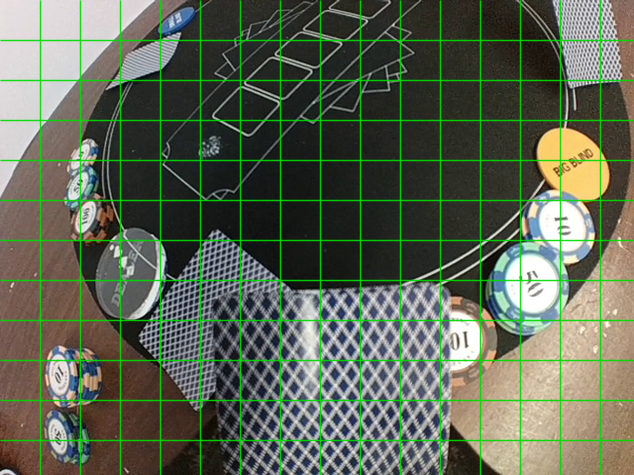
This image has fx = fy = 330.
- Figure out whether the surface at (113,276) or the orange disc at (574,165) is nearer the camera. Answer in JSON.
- {"result": "orange disc at (574,165)"}
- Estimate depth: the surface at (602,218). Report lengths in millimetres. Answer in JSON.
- {"result_mm": 139}
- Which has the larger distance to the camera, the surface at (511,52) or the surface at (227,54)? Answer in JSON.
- {"result": "surface at (227,54)"}
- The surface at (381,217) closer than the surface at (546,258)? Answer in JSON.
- {"result": false}
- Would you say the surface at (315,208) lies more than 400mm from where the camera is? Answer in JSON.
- {"result": false}
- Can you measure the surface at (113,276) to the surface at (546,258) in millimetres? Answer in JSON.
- {"result_mm": 251}
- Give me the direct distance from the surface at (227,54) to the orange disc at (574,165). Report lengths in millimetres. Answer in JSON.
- {"result_mm": 273}
